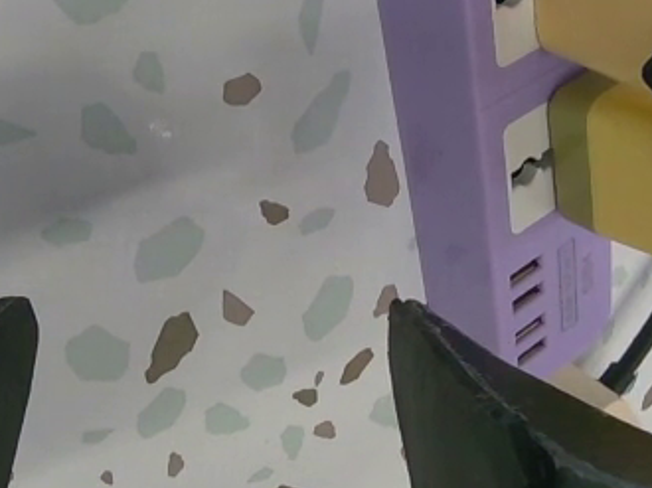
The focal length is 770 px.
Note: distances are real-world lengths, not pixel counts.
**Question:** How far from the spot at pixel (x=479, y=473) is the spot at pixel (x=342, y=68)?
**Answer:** 12.3 centimeters

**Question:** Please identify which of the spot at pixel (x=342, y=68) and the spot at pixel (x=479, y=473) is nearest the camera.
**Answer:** the spot at pixel (x=479, y=473)

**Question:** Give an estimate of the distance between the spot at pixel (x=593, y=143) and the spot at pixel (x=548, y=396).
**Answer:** 10.9 centimeters

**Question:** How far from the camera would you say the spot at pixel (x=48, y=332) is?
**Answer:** 17.6 centimeters

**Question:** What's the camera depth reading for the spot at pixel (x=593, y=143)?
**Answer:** 19.2 centimeters

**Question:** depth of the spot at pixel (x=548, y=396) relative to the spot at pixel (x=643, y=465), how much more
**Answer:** 2.3 centimeters

